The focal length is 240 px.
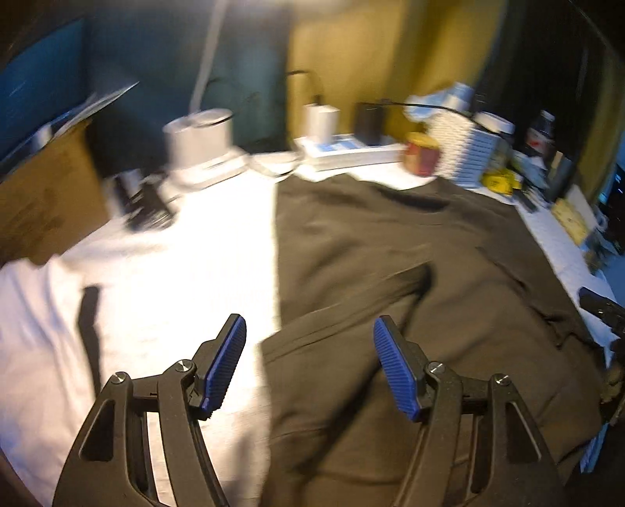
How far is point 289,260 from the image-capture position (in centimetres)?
19.2

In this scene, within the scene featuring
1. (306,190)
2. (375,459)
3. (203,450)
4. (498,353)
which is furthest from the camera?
(306,190)

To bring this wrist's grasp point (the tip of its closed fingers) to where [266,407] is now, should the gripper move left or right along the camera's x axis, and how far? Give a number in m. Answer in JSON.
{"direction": "left", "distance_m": 0.028}

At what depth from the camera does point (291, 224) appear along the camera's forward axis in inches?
8.91

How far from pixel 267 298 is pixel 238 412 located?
0.087 m

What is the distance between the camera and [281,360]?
139mm

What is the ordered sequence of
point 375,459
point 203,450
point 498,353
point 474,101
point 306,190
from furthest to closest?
point 474,101 → point 306,190 → point 498,353 → point 375,459 → point 203,450

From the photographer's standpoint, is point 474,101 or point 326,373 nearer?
point 326,373

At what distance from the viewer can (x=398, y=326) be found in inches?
6.55

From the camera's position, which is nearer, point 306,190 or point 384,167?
point 306,190

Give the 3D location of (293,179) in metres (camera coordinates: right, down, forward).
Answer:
(-0.020, -0.088, 0.257)

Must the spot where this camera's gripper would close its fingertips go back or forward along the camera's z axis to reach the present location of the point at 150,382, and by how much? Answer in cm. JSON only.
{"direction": "back", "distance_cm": 6.5}

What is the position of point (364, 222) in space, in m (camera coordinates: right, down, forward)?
(0.056, -0.037, 0.243)

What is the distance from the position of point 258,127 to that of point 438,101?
11.45 inches

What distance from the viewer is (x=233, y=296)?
0.576 feet

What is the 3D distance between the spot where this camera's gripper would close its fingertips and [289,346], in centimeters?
2.9

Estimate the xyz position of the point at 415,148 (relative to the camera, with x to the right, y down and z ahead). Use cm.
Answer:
(16.0, -16.9, 31.5)

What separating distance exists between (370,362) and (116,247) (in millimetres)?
244

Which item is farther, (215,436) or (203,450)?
(215,436)

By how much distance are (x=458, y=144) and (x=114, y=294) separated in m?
0.464

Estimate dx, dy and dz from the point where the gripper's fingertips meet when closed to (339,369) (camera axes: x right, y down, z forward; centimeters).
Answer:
(1.8, 3.7, 1.1)

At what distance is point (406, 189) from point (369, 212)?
0.102 meters

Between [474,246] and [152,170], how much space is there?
42.7 cm

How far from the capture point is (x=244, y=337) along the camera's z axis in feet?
0.358

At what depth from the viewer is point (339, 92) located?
0.284 m

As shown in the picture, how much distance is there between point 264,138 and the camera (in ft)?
1.081

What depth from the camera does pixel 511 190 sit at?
33.5 cm
